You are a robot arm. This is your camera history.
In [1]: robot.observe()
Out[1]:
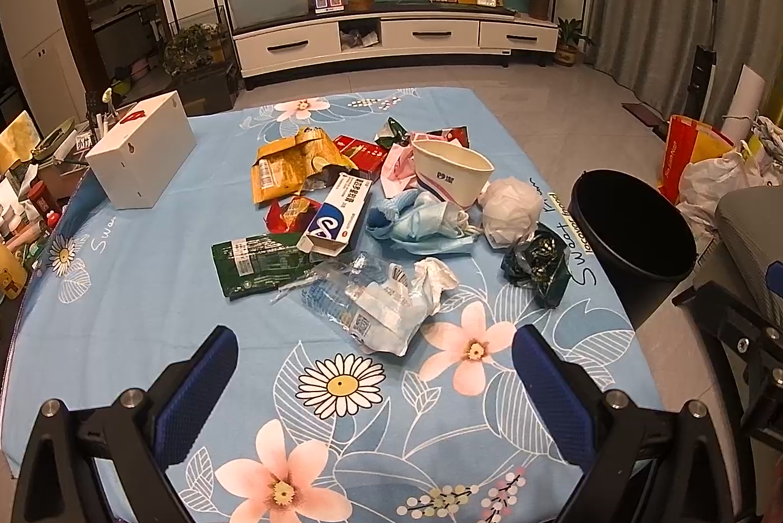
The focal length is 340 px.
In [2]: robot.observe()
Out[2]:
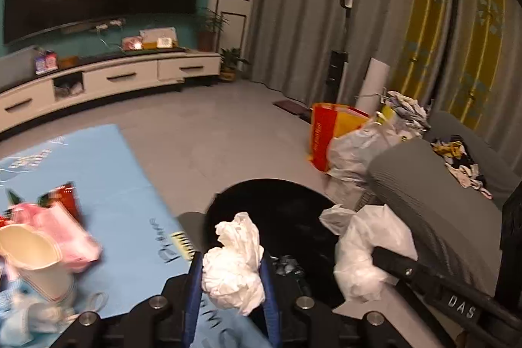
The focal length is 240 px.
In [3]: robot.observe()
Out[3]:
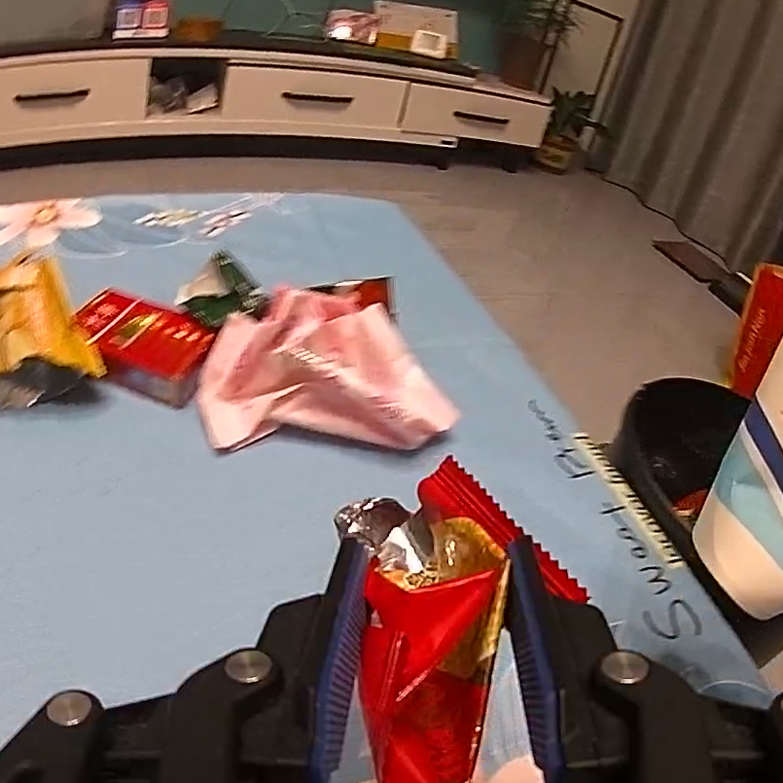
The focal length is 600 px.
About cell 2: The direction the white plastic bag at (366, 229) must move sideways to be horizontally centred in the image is left.
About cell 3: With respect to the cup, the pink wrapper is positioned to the left in the frame.
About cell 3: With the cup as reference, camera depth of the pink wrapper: farther.
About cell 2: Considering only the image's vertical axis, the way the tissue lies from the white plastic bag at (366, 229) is down.
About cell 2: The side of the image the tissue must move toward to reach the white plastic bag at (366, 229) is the right.
